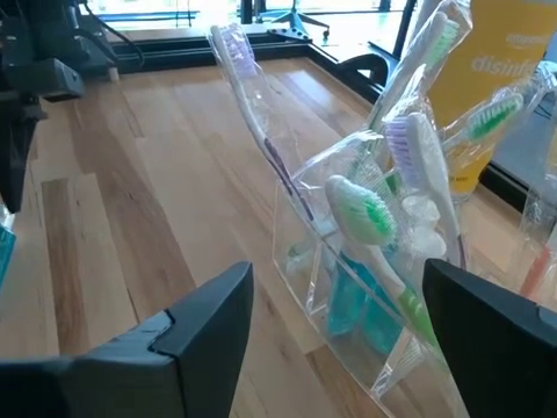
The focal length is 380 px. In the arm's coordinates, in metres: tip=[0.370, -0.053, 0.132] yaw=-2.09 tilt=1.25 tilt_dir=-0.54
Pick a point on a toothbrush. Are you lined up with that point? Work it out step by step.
Toothbrush: pixel (233, 48)
Spot straight below the gripper: below the picture
Offset right in the picture: about -0.051 m
Offset up in the picture: about 0.129 m
Picture right, in the arm's axes = (cos(yaw), sin(yaw)) = (cos(-2.09), sin(-2.09)) = (-0.496, -0.868)
Picture up, in the arm's axes = (-sin(yaw), cos(yaw)) = (0.868, -0.496)
Move = offset right * picture right + offset up * picture up = -0.051 * (-0.496, -0.868) + 0.129 * (0.868, -0.496) = (0.137, -0.020) m
New position = tip + move = (0.370, -0.053) + (0.137, -0.020) = (0.507, -0.073) m
Length of the move = sqrt(0.137^2 + (-0.020)^2) = 0.138 m
Lined up (within 0.02 m)? 0.138 >= 0.02, so no
